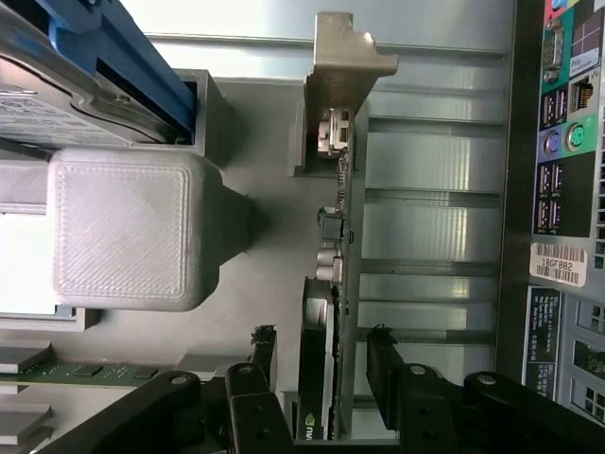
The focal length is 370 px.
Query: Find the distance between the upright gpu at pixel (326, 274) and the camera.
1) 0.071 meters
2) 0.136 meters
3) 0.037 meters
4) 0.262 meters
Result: 2
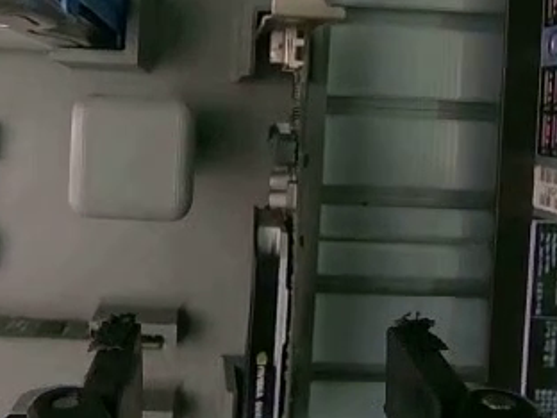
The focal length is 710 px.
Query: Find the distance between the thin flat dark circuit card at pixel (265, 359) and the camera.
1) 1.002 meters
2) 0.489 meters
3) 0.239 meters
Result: 3
